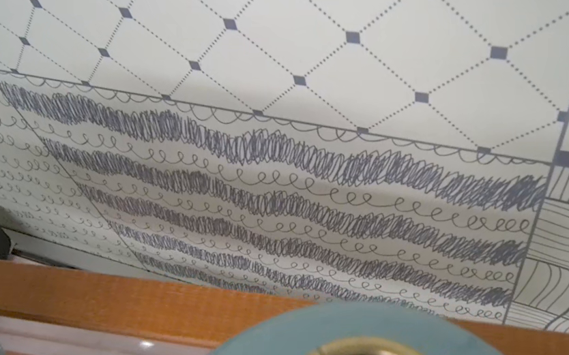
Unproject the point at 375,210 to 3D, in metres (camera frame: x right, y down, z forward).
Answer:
(0.064, 0.021, 0.308)

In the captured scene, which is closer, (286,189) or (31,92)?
(286,189)

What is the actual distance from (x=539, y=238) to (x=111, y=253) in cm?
49.9

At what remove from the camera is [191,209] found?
1.385ft

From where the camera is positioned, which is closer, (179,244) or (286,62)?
(286,62)

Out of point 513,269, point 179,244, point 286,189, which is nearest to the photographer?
point 513,269

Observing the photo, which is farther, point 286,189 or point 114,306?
point 286,189

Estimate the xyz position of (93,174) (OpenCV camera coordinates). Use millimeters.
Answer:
(-170, 0, 453)

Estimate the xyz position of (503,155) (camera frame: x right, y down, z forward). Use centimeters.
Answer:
(11.6, -1.1, 22.9)

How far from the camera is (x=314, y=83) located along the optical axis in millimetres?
254

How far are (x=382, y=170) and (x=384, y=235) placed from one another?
0.211 feet

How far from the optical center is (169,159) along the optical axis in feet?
1.235

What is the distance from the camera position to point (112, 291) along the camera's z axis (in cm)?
18.9

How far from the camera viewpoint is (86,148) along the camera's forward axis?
0.420m

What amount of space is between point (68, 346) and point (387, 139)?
0.178 m

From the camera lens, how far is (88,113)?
0.379 m

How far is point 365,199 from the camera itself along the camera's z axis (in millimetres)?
305

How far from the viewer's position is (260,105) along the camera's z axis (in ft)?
0.938

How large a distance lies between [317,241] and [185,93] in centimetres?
14.4

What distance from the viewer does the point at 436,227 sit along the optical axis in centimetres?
29.2

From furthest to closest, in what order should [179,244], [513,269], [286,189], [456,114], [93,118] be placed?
[179,244]
[93,118]
[286,189]
[513,269]
[456,114]

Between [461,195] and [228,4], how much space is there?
16.1cm

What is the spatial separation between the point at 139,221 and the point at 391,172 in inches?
11.90
